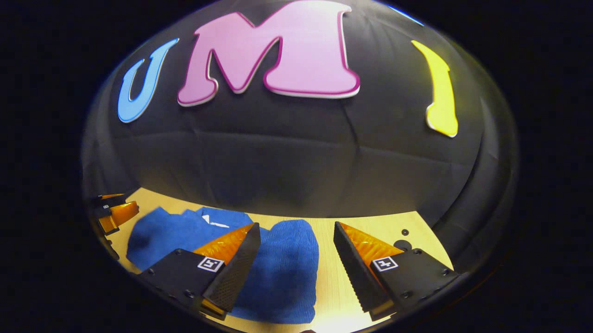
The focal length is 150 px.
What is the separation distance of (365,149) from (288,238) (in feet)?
0.835

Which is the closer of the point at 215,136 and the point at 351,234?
the point at 351,234

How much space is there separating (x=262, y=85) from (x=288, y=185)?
233 millimetres

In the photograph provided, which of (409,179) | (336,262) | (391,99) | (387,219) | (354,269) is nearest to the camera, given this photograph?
(354,269)

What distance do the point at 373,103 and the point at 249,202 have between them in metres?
0.371

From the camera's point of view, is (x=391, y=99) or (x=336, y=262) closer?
(x=391, y=99)

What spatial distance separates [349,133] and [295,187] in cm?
16.9

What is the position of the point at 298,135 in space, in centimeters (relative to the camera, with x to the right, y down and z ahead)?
(0.2, -7.0, 25.7)

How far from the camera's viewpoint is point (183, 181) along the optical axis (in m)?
0.333

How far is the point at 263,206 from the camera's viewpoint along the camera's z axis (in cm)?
36.1

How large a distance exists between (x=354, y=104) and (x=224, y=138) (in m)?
0.252

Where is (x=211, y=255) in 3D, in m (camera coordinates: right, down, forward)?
(-0.061, 0.069, 0.075)

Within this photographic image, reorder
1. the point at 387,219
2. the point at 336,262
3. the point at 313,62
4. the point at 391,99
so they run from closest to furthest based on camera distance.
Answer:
1. the point at 313,62
2. the point at 391,99
3. the point at 336,262
4. the point at 387,219

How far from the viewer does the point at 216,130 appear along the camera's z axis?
0.255 m

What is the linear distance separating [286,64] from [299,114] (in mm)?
104

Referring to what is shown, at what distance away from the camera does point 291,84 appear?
205 mm

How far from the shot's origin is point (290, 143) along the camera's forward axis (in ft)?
0.873

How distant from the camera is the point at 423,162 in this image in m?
0.264

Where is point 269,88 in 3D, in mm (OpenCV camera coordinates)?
(-47, -156, 211)

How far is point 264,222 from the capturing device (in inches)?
13.91

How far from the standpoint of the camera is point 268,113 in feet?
0.778

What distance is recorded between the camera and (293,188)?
0.324 metres

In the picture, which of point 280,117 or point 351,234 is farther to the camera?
point 280,117
